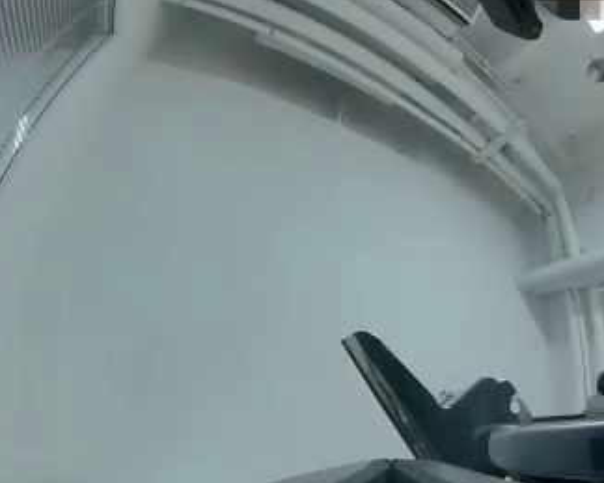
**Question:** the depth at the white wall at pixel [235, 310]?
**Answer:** 98.4 cm

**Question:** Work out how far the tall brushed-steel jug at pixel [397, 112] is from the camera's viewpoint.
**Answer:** I can't find the tall brushed-steel jug in this picture.

